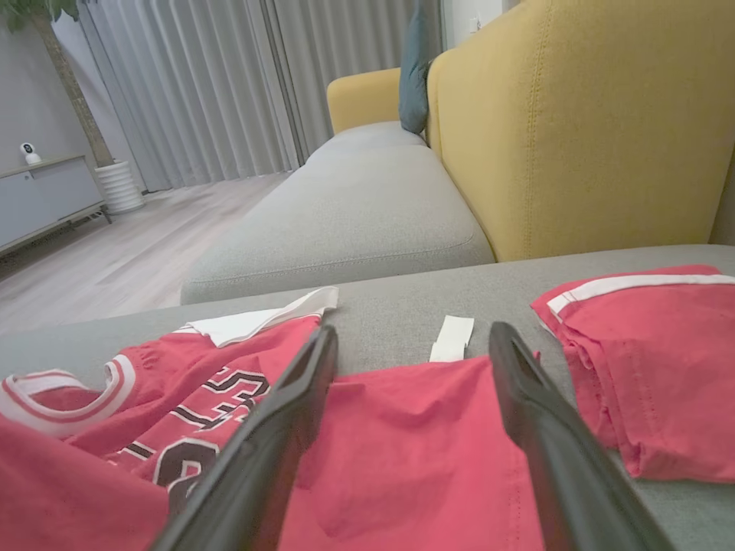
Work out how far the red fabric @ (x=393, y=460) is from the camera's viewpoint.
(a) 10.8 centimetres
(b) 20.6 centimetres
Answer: b
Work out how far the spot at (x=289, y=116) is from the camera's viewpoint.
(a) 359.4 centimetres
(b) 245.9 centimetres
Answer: a
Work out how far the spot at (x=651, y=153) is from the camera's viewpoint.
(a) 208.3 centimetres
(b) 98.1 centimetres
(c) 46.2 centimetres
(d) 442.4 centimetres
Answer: c
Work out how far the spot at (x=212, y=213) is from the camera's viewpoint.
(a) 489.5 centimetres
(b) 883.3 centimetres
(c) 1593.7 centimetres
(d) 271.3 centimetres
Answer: d
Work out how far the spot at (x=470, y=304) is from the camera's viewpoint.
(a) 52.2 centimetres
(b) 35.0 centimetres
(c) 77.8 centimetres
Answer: b
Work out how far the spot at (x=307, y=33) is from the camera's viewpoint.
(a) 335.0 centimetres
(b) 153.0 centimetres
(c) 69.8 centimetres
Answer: a
